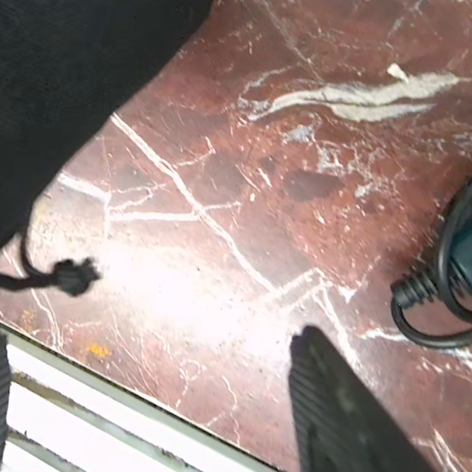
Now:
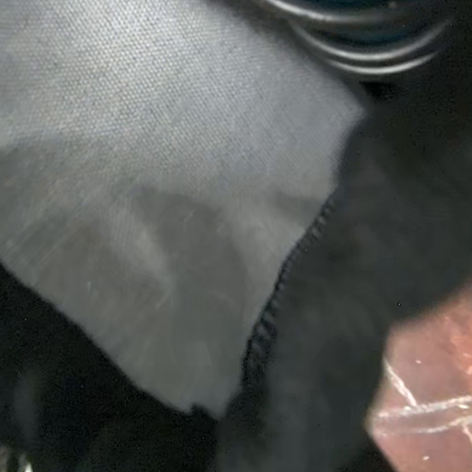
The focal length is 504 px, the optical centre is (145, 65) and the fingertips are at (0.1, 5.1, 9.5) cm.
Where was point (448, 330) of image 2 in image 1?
[282, 221]
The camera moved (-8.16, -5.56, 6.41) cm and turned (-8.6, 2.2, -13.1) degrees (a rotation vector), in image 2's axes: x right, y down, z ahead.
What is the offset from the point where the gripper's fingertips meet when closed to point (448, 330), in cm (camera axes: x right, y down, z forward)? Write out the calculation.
Match in image 1: (282, 221)
Lens distortion: small
Corrected for the turn = (282, 221) rotated by (8.6, -2.2, 13.1) degrees = (228, 164)
Disparity in x = 228 - 448 = -220 px
Pixels from centre = 228 - 145 = 83 px
Depth = (focal length · move right - pixels from centre · move ahead) / disparity = (504 · (-8.16) - 83 · 6.41) / (-220) = (-4112.64 - 532.03) / (-220) = -4644.67 / (-220) = 21.1 cm
Right of the camera ≈ 12.7 cm
Down from the camera ≈ 10.4 cm
Offset = (right, down, depth) - fingertips = (12.7, 10.4, 21.1) - (0.1, 5.1, 9.5) = (12.6, 5.3, 11.6) cm
Between the fingers? no
